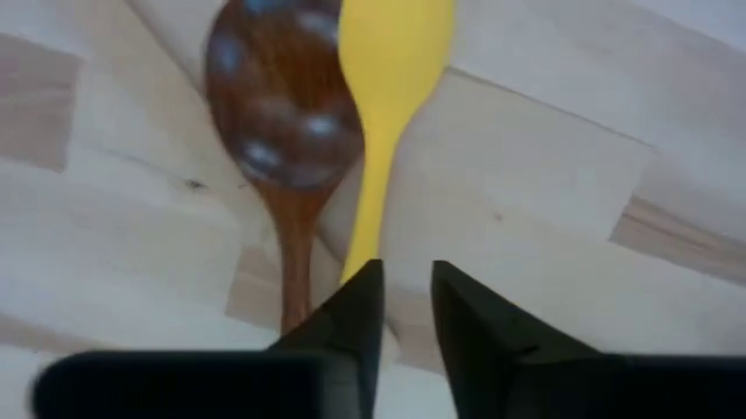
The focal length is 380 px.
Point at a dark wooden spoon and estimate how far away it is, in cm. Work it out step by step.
Position in the image: (286, 120)
Opposite edges: (242, 169), (362, 148)
Apparent span = √((362 - 242)² + (169 - 148)²) = 122 px
Actual span ≈ 4.4 cm
Distance = focal length · actual span / apparent span = 380 · 4.4 / 122 = 13.7 cm
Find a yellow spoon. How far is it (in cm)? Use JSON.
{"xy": [394, 30], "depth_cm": 12.8}
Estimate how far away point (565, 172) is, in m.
0.158
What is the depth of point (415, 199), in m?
0.159
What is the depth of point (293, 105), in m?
0.130
